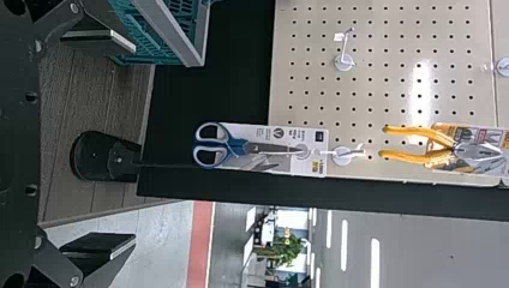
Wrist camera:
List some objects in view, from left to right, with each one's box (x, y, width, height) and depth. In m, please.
- blue scissors: [193, 122, 110, 46]; 0.405 m
- beige pegboard: [269, 0, 230, 186]; 0.477 m
- white pegboard hook: [318, 144, 48, 22]; 0.443 m
- white pegboard hook: [334, 28, 23, 44]; 0.485 m
- yellow pliers: [379, 126, 123, 42]; 0.369 m

